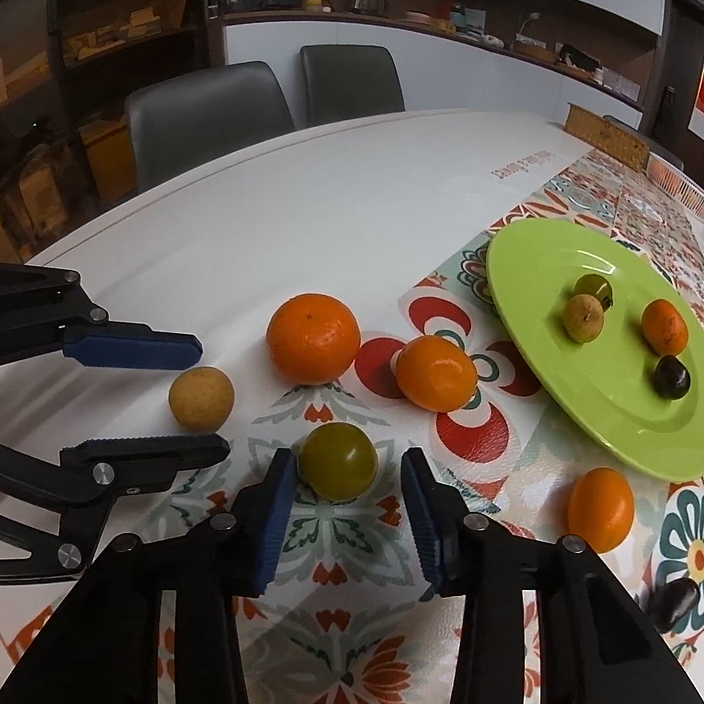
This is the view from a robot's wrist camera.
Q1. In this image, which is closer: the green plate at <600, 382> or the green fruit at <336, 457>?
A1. the green fruit

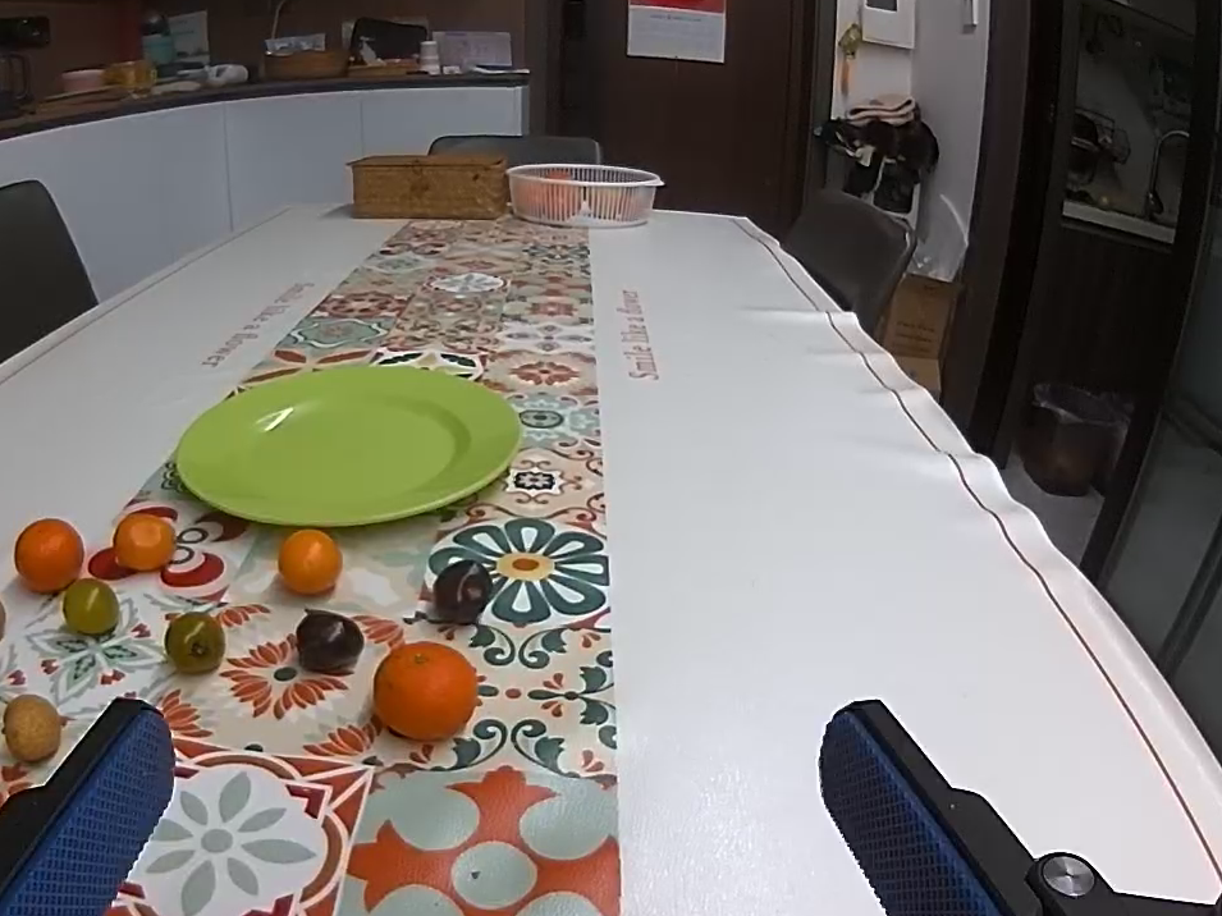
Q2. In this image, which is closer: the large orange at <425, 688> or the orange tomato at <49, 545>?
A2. the large orange

